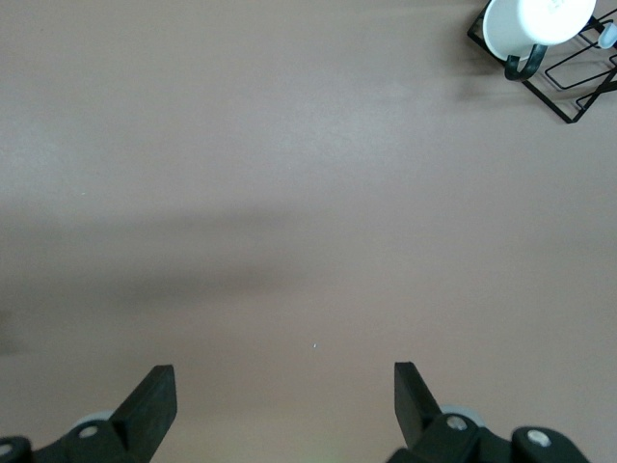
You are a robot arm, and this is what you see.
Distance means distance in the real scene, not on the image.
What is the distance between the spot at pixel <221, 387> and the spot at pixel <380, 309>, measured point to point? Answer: 30.4cm
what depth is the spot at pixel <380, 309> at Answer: 62.7cm
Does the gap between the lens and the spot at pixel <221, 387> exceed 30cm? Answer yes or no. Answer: yes
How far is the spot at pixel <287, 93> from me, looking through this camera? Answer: 55.5cm
